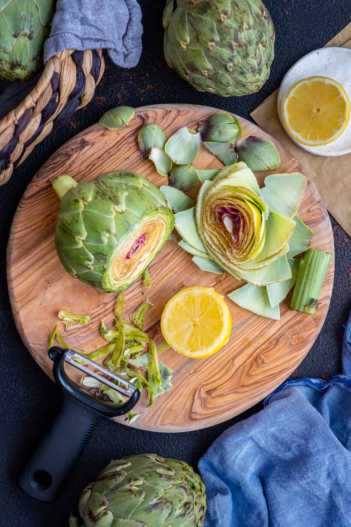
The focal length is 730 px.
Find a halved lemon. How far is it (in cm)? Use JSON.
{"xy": [196, 322], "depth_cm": 62.1}
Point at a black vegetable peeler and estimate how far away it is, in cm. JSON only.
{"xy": [71, 425], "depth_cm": 62.4}
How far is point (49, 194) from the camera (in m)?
0.628
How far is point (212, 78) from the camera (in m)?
0.615
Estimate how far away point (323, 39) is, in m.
0.680
